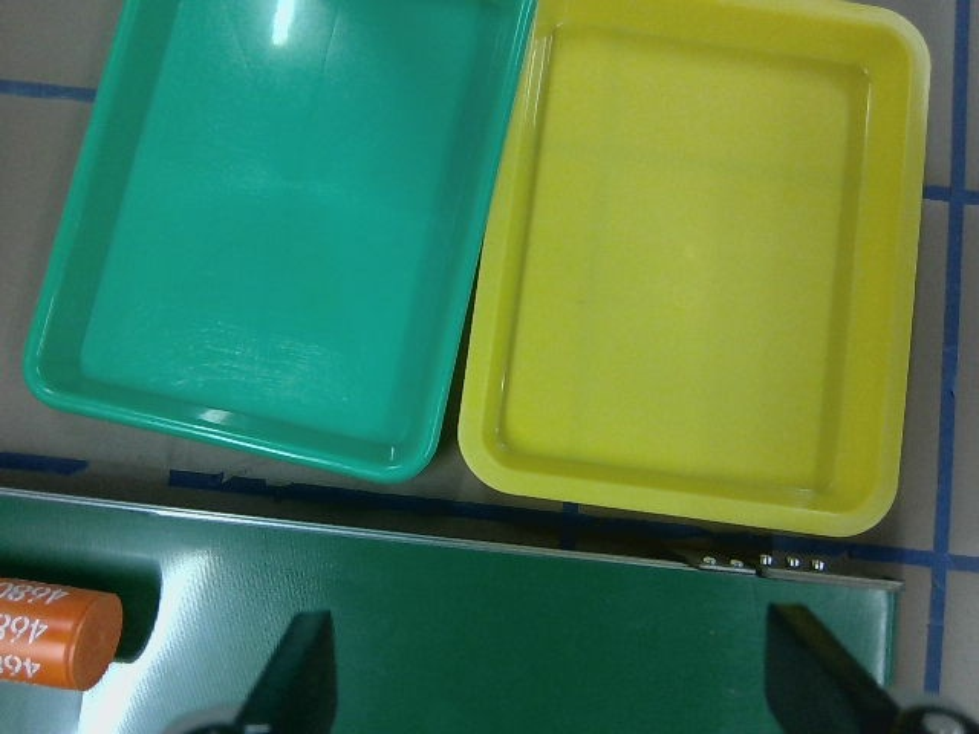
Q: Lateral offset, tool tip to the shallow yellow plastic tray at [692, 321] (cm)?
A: 11.3 cm right, approximately.
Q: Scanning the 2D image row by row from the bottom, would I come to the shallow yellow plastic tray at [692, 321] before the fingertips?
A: Nope.
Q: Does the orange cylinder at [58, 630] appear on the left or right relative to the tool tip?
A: Left, no doubt.
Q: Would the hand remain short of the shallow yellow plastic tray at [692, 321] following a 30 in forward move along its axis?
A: Nope.
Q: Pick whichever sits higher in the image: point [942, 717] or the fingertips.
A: In the image, the fingertips appear higher than point [942, 717].
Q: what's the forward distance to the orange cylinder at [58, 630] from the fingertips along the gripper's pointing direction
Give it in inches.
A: 6.6 in more.
